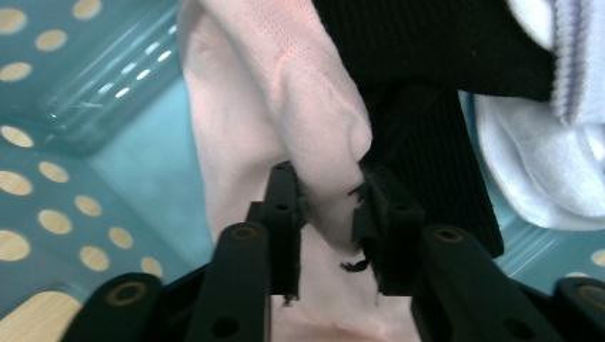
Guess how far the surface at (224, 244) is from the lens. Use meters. 0.066 m
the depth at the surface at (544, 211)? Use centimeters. 13.2 cm
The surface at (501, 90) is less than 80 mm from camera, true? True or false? false
